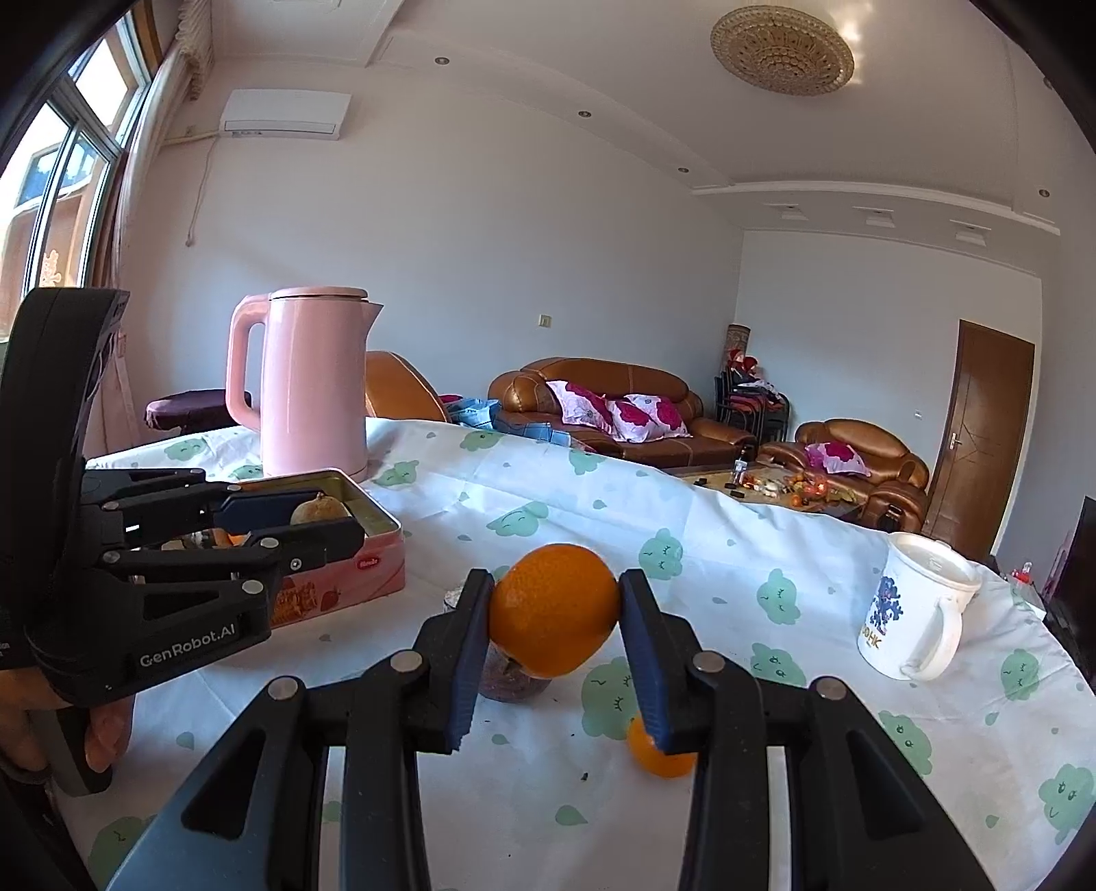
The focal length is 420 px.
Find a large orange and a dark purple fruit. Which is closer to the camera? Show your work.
Large orange: pixel (553, 607), depth ≈ 10.4 cm
Dark purple fruit: pixel (511, 679), depth ≈ 18.9 cm
Compare the depths: 10.4 < 18.9
Closer to the camera: large orange
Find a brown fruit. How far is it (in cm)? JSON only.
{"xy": [320, 511], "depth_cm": 15.8}
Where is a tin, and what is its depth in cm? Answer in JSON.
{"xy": [357, 569], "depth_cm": 25.3}
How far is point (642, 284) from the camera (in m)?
3.391
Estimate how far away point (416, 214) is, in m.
2.192
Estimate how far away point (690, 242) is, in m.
3.580
